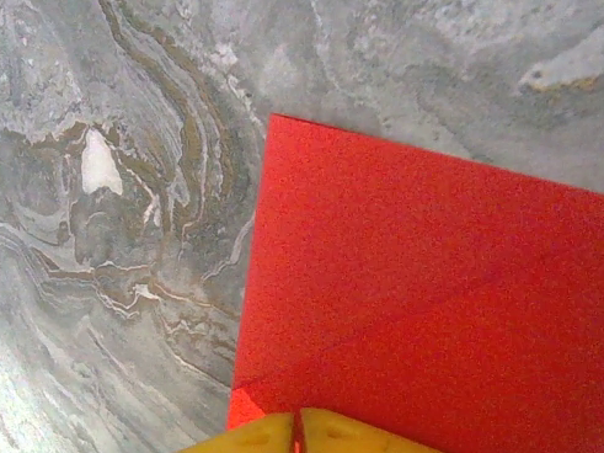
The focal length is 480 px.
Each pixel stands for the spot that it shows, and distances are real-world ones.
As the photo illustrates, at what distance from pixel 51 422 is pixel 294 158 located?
0.17 metres

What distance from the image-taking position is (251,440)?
7.6cm

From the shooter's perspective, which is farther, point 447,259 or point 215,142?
point 215,142

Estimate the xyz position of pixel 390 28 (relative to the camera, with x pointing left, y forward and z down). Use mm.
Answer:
(-13, 72, -29)

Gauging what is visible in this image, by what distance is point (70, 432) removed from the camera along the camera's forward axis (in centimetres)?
17.2

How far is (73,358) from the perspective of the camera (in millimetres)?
161

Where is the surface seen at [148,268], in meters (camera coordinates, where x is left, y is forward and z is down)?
(0.040, 0.123, 0.011)

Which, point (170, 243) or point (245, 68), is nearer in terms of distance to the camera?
point (245, 68)

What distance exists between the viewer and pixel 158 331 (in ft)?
0.41

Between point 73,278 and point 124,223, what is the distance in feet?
0.13

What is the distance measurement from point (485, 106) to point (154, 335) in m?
0.10

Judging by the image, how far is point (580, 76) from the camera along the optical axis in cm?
5.8

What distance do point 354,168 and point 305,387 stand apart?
42 millimetres

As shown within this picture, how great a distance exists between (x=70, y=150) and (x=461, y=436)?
0.417 ft

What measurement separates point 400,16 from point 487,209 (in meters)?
0.03

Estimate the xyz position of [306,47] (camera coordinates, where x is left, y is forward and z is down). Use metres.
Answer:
(-0.001, 0.082, -0.030)

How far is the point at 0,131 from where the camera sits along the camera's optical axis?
6.81 inches

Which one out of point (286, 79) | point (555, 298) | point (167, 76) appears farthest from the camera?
point (167, 76)

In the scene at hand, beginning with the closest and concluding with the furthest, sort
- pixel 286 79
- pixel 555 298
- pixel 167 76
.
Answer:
pixel 555 298 < pixel 286 79 < pixel 167 76

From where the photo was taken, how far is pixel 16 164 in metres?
0.17

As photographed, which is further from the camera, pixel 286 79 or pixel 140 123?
pixel 140 123

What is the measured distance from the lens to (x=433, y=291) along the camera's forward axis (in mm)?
71

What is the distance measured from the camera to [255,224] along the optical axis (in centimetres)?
9.4
